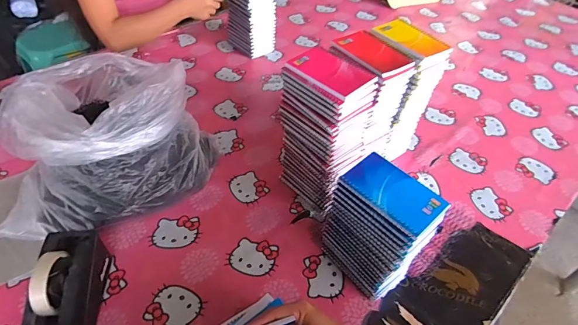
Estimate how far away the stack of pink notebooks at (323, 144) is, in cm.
69.4
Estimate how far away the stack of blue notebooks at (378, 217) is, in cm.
59.0
